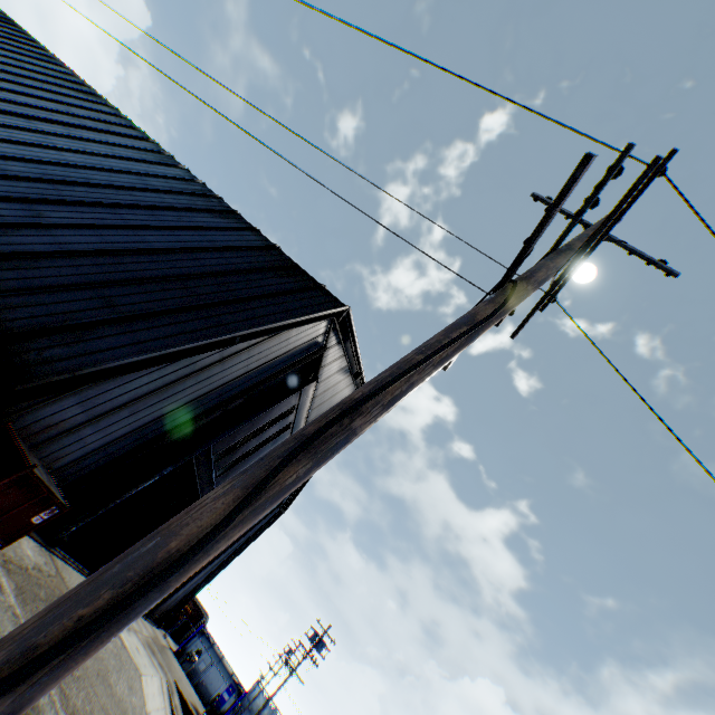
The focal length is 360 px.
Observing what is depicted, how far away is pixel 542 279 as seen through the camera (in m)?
3.44

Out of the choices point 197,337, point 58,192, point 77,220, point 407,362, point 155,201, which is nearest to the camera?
point 407,362

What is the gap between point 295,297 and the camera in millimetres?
12688

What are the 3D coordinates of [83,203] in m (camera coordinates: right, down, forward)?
(-8.89, -4.98, 11.59)

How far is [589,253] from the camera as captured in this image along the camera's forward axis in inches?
189

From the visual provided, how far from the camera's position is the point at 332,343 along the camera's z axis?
1566cm

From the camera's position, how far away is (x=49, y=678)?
103 centimetres

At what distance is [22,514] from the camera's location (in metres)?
6.71

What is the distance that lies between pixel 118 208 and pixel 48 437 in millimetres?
8273

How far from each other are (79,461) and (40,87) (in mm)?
19580

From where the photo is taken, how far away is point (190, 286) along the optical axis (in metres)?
10.7

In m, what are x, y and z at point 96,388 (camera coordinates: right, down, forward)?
(-5.91, 0.70, 8.10)

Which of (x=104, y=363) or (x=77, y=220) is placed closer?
(x=104, y=363)

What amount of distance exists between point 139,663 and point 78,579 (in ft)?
13.4

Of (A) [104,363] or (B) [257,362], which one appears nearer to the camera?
(A) [104,363]

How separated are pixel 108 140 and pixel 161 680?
78.1 ft

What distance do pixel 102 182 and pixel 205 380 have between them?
8.94 m

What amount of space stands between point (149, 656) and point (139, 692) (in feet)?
17.2

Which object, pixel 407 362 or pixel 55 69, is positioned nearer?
pixel 407 362

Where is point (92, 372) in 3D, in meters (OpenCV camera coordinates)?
(-5.40, 0.31, 7.28)

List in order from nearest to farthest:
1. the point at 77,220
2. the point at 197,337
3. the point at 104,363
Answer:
the point at 104,363 → the point at 197,337 → the point at 77,220

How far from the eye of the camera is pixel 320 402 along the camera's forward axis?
19.6 m

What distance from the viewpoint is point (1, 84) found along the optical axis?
16094 mm
